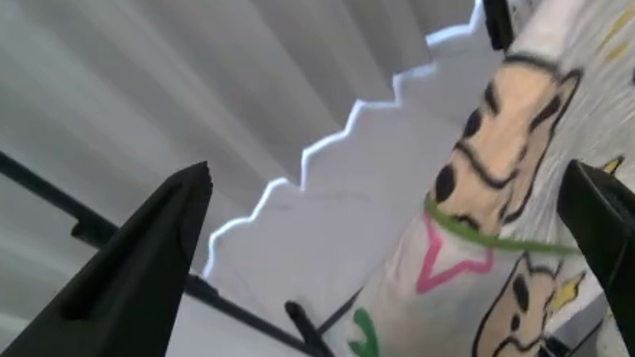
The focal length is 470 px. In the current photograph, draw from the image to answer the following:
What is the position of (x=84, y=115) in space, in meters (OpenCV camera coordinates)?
(-0.543, -0.146, 1.128)

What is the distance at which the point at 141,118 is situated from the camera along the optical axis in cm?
120.1

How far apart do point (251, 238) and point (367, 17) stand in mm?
753

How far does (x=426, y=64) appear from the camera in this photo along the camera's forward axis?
5.074ft

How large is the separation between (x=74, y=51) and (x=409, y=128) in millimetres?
907

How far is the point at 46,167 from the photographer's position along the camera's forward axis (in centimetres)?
113.1

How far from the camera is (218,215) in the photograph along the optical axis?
1476 mm

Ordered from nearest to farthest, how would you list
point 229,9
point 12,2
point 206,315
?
point 12,2 < point 229,9 < point 206,315

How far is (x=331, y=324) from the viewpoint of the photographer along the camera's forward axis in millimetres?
1191

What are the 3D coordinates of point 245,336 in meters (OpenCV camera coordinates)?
(-0.196, 0.434, 1.290)

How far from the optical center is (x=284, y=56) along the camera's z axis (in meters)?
1.310

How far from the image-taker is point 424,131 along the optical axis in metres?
1.403

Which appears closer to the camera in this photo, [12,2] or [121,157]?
[12,2]

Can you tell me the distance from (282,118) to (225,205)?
32.5cm

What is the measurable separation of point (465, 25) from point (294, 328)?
1.118 meters

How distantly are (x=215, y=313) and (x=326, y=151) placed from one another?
60.2 cm

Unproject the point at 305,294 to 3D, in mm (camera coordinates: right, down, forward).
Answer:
(-30, 318, 1279)

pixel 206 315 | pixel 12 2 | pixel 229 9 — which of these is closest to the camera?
pixel 12 2

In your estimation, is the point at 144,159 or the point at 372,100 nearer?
the point at 144,159

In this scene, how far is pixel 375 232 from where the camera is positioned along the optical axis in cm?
129.0

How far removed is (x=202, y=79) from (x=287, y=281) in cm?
59.3

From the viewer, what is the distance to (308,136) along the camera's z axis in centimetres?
151.1
